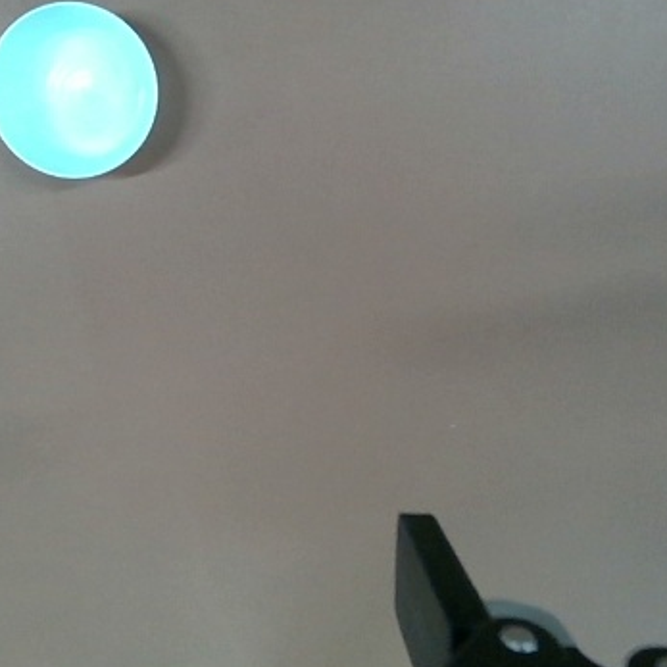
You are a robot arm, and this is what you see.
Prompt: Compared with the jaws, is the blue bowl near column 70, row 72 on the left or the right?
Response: Going by the photo, left.

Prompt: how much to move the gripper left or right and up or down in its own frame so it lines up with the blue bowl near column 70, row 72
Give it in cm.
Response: Shift 10.8 cm to the left and 15.2 cm up.

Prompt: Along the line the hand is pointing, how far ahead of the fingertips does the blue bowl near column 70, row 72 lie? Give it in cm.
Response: Approx. 40.7 cm.

